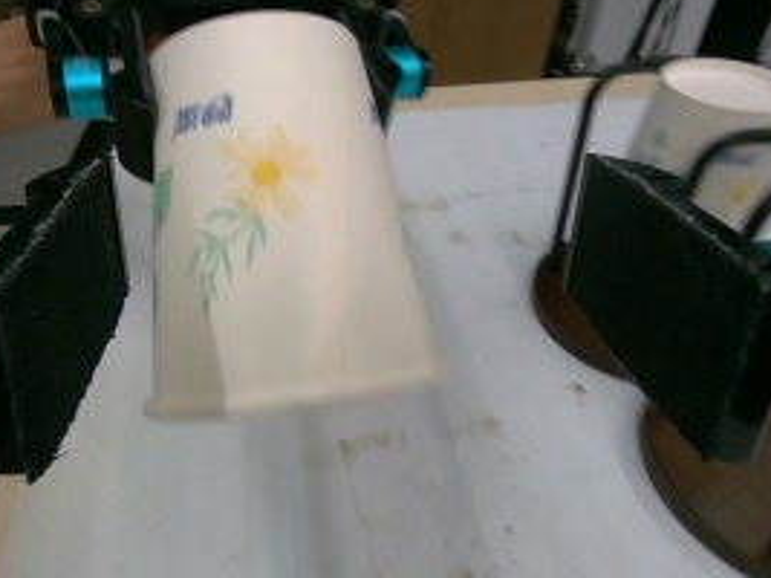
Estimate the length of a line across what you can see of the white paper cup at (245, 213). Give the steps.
Physical span: about 5.0 cm
Opposite edges: (157, 213), (397, 213)
Span in pixels = 397 - 157 = 240 px
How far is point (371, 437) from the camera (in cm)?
28.1
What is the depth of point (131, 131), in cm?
14.5
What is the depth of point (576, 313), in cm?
32.7
